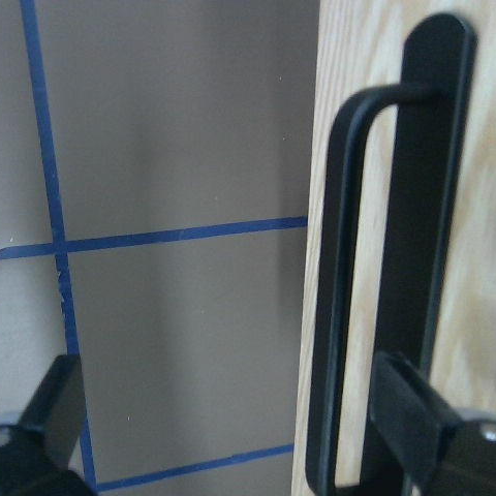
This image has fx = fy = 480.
Input: Should the TCP slide left or right to align with the handle at pixel (430,95)?
Output: Right.
Input: How far is the handle at pixel (430,95) from me, looking through this camera (millimeters)?
Output: ~170 mm.
Input: State the up/down offset of the handle at pixel (430,95) from the gripper's pointing line in the gripper frame. I need it in millimeters.
Output: 88 mm up.
